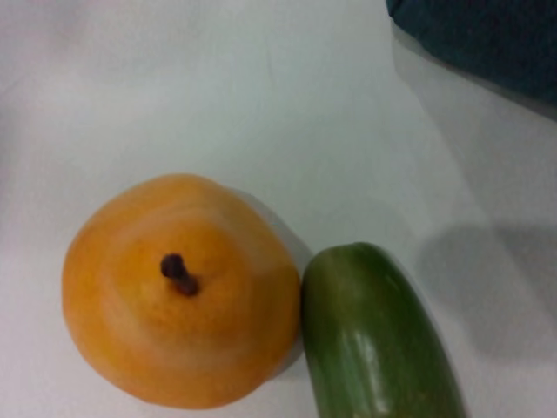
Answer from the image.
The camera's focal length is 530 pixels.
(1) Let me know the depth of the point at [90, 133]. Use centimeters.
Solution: About 22.2 cm
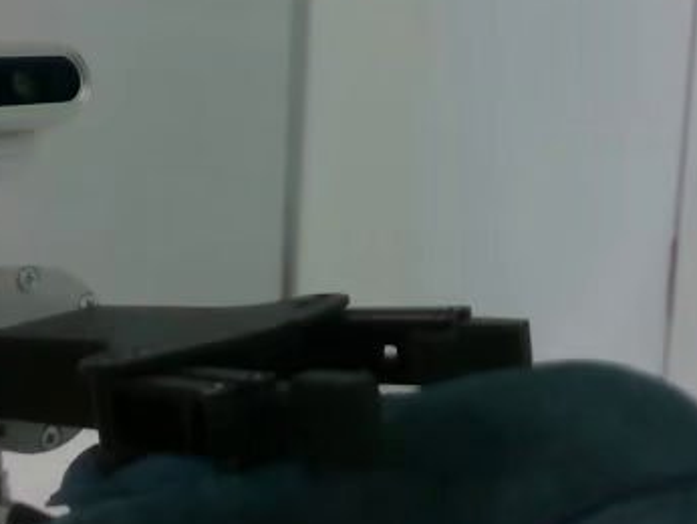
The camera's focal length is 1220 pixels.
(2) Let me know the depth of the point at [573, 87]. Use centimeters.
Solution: About 80.0 cm
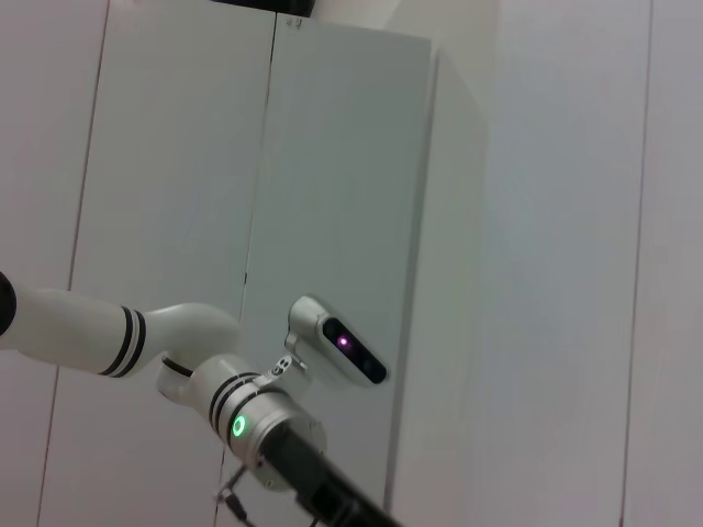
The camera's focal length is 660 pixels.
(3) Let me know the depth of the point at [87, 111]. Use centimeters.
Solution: About 123.9 cm
